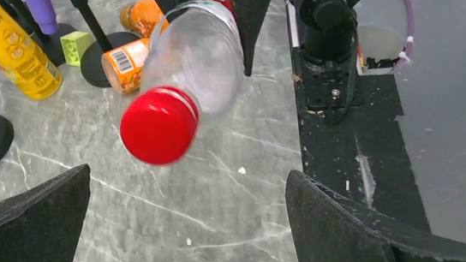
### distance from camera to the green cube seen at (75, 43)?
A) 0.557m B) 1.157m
A)

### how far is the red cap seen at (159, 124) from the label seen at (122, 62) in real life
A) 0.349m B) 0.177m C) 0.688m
A)

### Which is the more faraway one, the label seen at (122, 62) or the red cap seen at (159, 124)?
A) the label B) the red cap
A)

